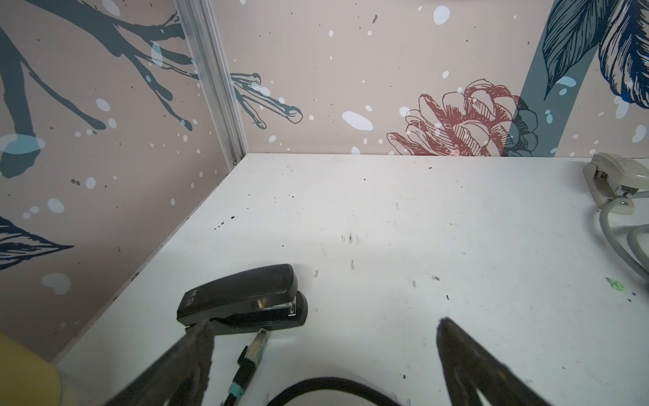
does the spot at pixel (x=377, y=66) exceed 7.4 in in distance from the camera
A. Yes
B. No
A. Yes

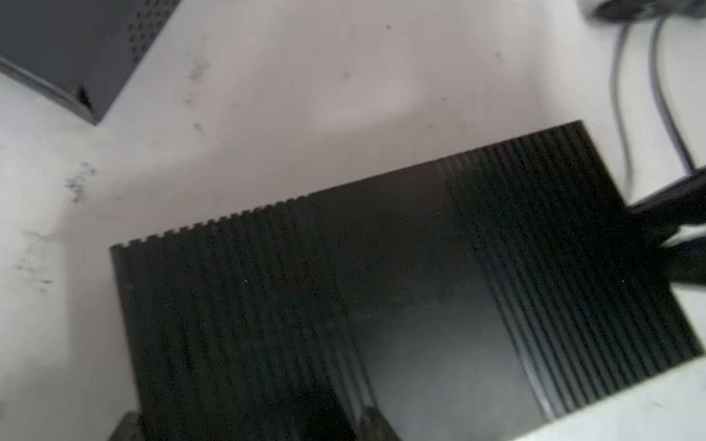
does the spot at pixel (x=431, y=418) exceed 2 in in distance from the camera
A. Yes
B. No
A. Yes

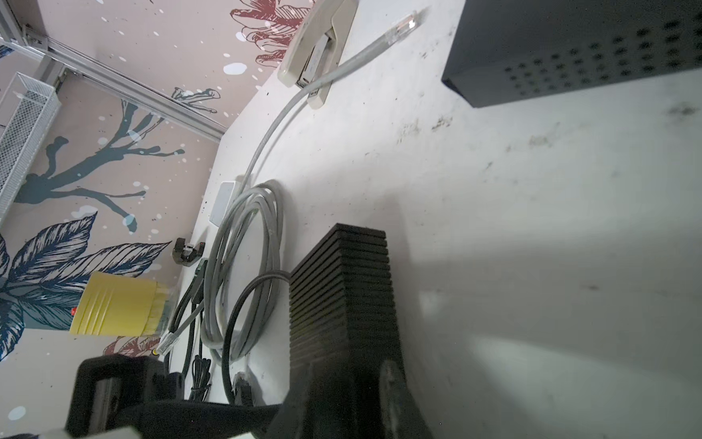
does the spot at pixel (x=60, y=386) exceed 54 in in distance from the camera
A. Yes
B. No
B. No

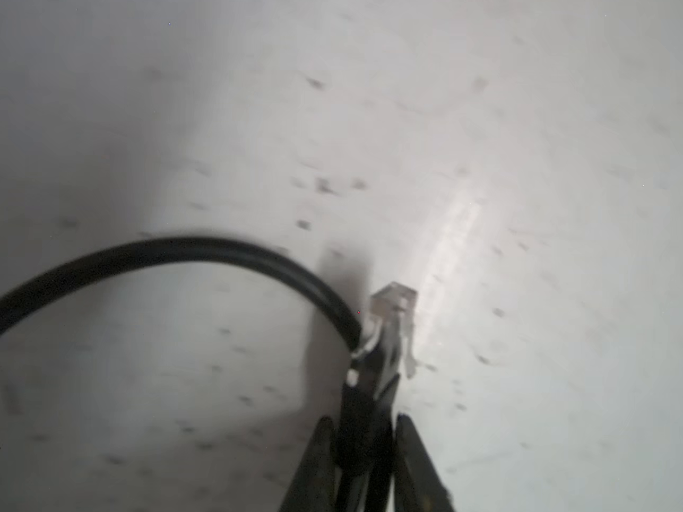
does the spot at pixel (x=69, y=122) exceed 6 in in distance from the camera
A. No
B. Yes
A. No

